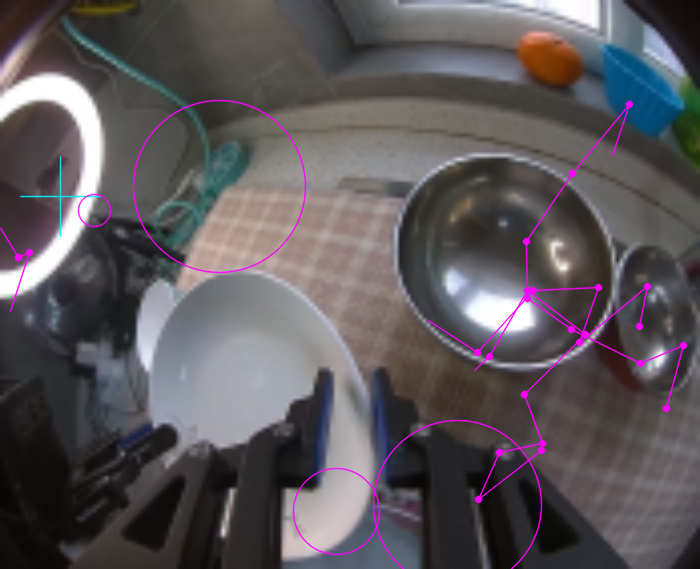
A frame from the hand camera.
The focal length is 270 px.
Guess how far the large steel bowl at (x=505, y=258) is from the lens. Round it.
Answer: It's about 7 inches away.
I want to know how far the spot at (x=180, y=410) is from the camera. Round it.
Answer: It's 6 inches away.
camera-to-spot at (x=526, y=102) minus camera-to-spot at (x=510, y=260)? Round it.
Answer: 1 inch farther.
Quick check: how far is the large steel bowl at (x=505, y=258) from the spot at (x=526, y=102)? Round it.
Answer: Somewhere around 8 inches.
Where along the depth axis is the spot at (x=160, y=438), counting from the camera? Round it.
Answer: About 5 inches.
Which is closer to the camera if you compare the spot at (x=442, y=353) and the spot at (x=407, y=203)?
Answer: The spot at (x=407, y=203).
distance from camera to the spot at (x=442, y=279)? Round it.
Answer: The depth is 7 inches.
